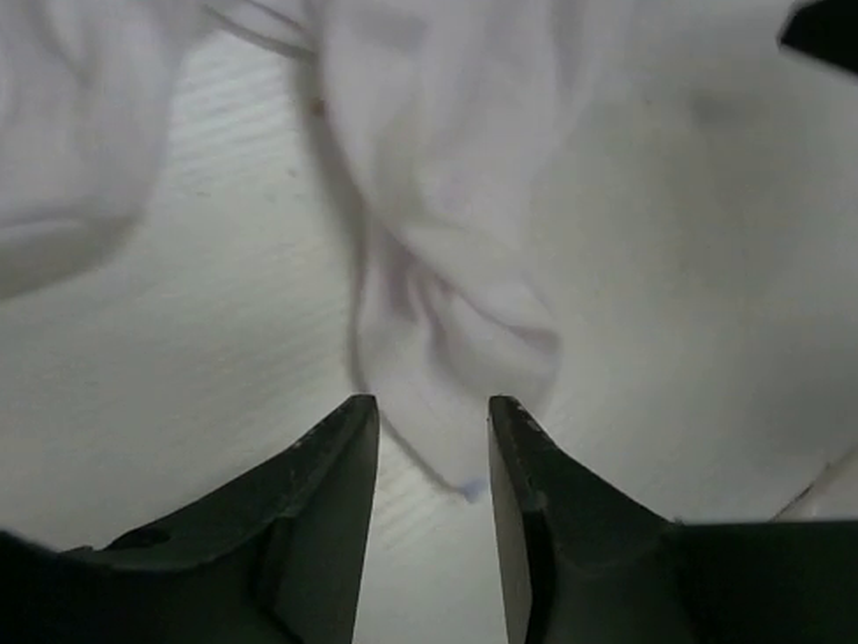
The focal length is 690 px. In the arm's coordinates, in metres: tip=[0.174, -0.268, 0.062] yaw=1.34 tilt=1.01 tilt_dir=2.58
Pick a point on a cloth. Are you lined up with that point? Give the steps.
Cloth: at (461, 25)
Going straight down, the gripper lands at: (351, 401)
Error right in the image ≈ 0.034 m
Error up in the image ≈ 0.116 m
Image right, in the arm's axes = (cos(yaw), sin(yaw)) = (cos(1.34), sin(1.34)) = (0.229, 0.973)
Image up, in the arm's axes = (-sin(yaw), cos(yaw)) = (-0.973, 0.229)
Move = error right × image right + error up × image up = 0.034 × (0.229, 0.973) + 0.116 × (-0.973, 0.229) = (-0.105, 0.060) m
New position = tip + move = (0.174, -0.268) + (-0.105, 0.060) = (0.069, -0.208) m
Distance to move = √((-0.105)² + 0.060²) = 0.121 m
Lined up (within 0.02 m)? 0.121 ≥ 0.02, so no
